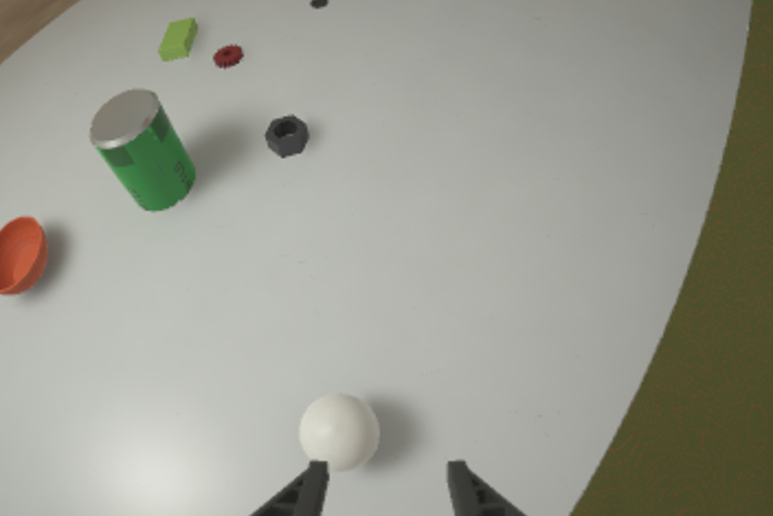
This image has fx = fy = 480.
In gripper-forward terms, how far away is the surface at [113, 495] from the tips?
1. 7 inches
2. 11 inches
Answer: 1. 7 inches
How far up or down in the gripper frame must the TCP shift to be aligned with the can?
1. down 5 inches
2. up 5 inches
Answer: 2. up 5 inches
How far should the end effector advance along its axis to be level with the can?
1. 6 inches
2. 10 inches
Answer: 2. 10 inches
Sideways move to line up with the can, please.
1. left 8 inches
2. right 8 inches
Answer: 1. left 8 inches
If I wanted my jaws lined up with the nut, how far would I slide sideways?
1. left 4 inches
2. right 4 inches
Answer: 1. left 4 inches
Is the gripper going to be short of the nut even after moving 30 inches in the direction it points?
1. No
2. Yes
Answer: 1. No
In a straight line, how far is the ball from the fingertips?
1. 14 inches
2. 7 inches
Answer: 2. 7 inches
